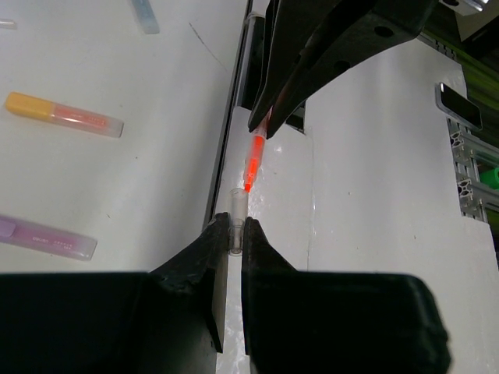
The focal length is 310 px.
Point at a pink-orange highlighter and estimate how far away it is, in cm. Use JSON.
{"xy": [19, 104], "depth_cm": 33.1}
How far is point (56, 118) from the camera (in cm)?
34.7
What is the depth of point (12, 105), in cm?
32.8
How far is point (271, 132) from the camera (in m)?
0.202
